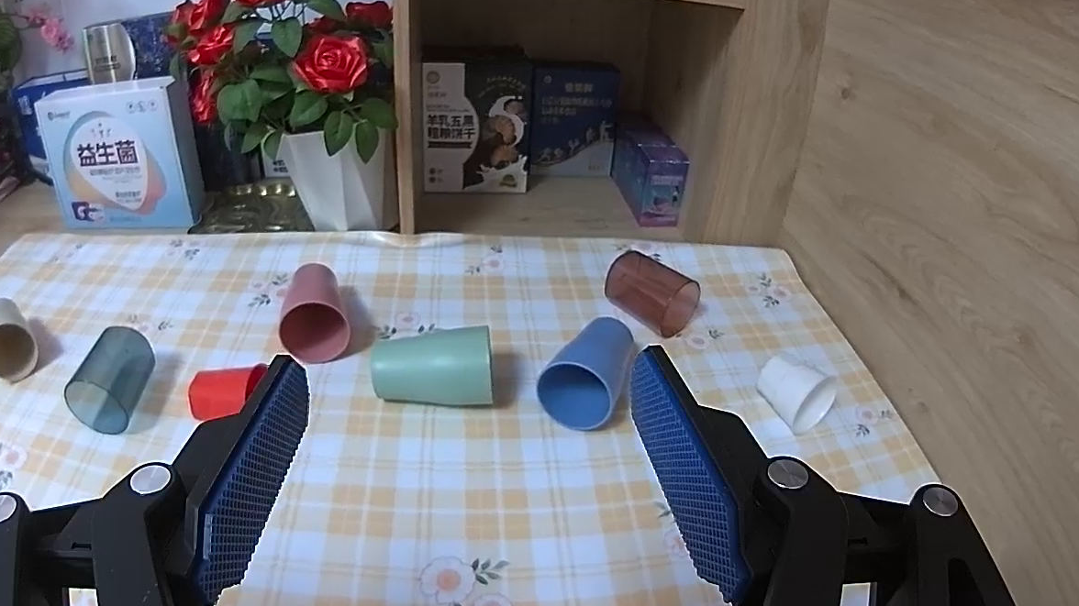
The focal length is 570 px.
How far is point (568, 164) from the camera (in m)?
0.989
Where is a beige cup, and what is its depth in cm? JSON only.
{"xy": [12, 354], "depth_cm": 48.3}
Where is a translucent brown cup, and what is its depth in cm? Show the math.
Pixel: (659, 296)
Edges: (637, 319), (664, 265)
Size in pixels = √((664 - 637)² + (319 - 265)²) = 60 px
True size ≈ 6.6 cm
Depth = focal length × true size / size in pixels = 570 × 6.6 / 60 = 62.7 cm
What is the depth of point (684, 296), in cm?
57.4
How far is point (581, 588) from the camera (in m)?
0.335
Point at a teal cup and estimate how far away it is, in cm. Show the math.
Pixel: (445, 367)
Edges: (371, 370), (491, 365)
Size in pixels = √((491 - 371)² + (370 - 365)²) = 120 px
True size ≈ 10.4 cm
Depth = focal length × true size / size in pixels = 570 × 10.4 / 120 = 49.4 cm
